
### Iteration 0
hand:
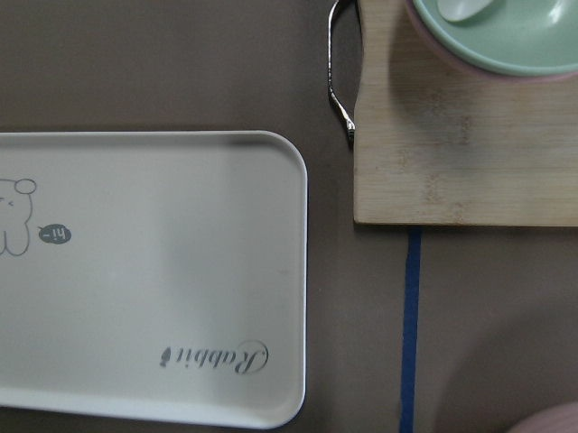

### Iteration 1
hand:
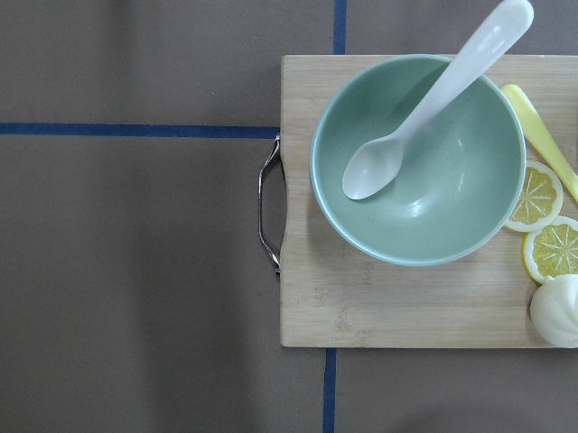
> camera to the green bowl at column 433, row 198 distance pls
12.3 inches.
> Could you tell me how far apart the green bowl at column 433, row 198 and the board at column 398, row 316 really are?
4.1 inches.
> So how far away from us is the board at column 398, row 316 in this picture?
13.5 inches.
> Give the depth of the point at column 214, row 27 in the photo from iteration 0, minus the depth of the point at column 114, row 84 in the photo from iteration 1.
-1.9 inches.
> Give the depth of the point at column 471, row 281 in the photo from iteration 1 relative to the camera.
13.5 inches.
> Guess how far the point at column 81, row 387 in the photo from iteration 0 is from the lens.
13.4 inches.
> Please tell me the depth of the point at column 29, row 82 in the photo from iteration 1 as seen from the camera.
13.9 inches.
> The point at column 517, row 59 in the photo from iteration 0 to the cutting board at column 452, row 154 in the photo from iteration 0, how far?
2.8 inches.
